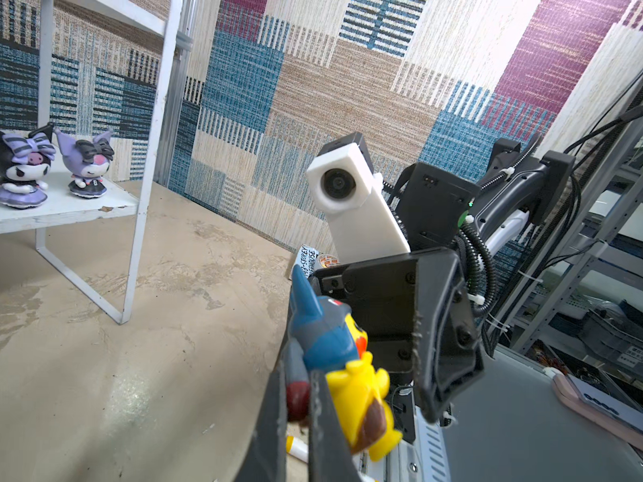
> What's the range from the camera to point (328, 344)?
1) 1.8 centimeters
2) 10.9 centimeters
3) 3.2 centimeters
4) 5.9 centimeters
2
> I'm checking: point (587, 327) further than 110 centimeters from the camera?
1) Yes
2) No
1
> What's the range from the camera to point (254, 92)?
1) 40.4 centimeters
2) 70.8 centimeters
2
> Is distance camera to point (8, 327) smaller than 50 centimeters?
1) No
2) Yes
2
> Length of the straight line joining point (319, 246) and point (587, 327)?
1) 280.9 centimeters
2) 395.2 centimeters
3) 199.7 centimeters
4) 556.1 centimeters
3
